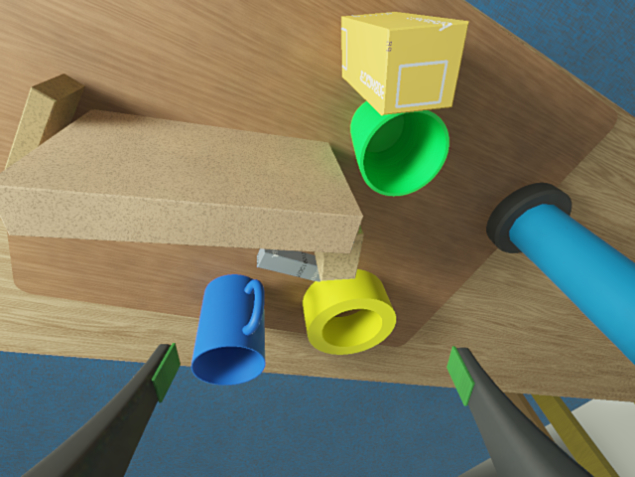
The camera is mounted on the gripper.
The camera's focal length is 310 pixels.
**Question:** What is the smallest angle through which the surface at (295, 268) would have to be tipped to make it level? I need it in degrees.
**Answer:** 0°

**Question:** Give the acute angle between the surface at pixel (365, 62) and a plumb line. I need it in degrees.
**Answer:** 0°

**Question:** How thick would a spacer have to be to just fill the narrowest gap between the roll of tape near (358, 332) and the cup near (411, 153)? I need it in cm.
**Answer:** 14 centimeters

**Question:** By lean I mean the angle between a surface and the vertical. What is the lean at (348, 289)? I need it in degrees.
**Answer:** 0°

